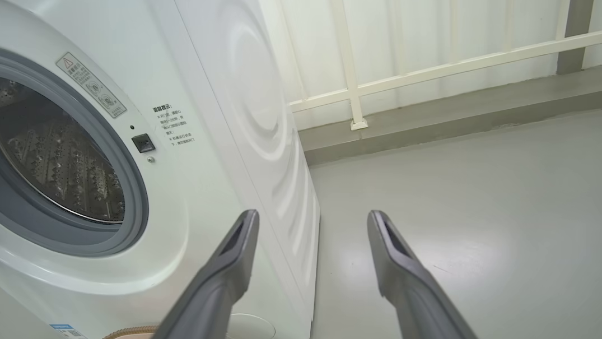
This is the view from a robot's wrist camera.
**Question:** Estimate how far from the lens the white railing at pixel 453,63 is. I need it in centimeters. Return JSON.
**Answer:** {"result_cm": 106.5}

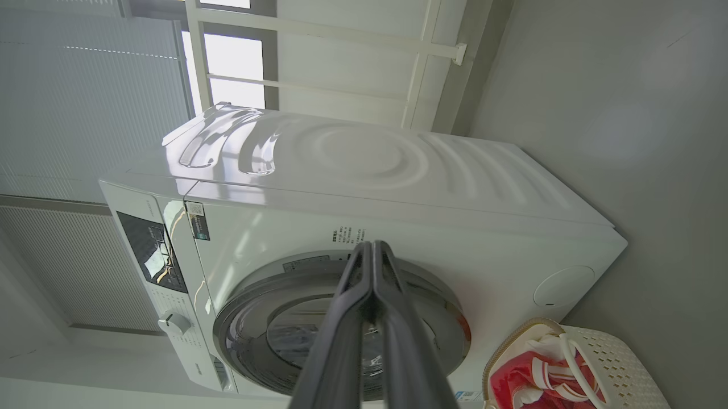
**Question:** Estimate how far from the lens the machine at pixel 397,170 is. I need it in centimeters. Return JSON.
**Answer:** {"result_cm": 53.2}

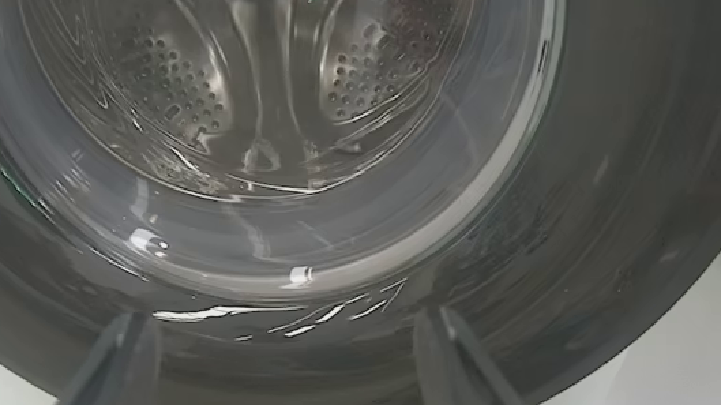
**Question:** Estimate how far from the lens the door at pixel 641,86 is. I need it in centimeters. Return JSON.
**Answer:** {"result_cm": 34.5}

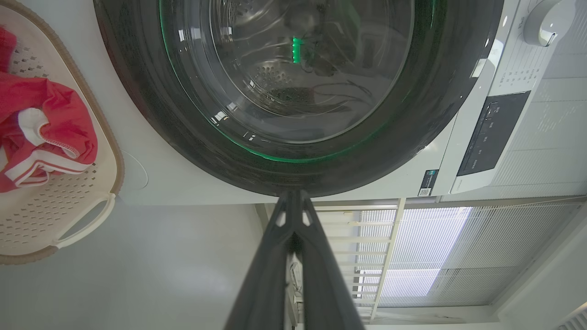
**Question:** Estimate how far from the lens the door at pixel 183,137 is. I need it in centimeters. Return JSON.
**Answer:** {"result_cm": 34.3}

